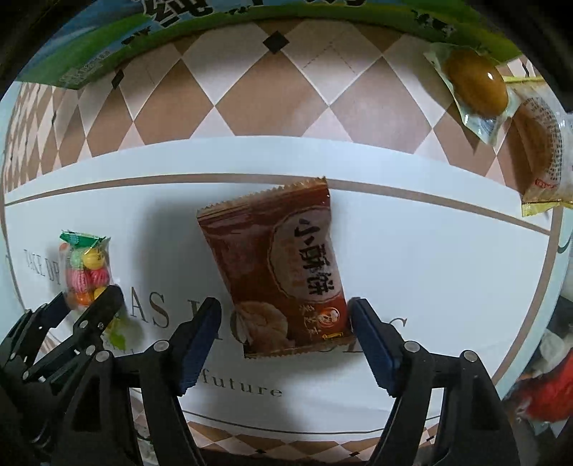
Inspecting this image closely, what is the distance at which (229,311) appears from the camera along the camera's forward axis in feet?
0.335

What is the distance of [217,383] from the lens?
0.384 feet

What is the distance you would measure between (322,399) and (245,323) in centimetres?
7.9

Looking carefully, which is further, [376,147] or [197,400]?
[197,400]

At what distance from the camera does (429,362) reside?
56mm

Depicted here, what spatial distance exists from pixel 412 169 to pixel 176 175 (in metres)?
0.101

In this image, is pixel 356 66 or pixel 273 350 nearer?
pixel 356 66

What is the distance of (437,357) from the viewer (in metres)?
0.062

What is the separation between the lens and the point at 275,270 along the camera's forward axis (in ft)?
0.290

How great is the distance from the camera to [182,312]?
4.10 inches

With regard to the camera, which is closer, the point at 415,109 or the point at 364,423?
the point at 415,109

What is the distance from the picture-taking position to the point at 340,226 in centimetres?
8.7

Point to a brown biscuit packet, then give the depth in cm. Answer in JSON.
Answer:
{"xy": [283, 265], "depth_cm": 8.8}

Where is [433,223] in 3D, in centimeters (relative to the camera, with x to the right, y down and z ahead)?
(6.7, -0.9, 8.2)

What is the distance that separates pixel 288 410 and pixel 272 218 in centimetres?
13.1

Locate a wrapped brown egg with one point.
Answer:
(476, 86)

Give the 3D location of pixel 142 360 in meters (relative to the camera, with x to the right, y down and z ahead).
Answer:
(-0.051, 0.042, 0.059)

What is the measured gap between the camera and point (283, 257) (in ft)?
0.284

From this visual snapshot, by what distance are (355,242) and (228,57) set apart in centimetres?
9.8

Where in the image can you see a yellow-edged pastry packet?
(544, 151)
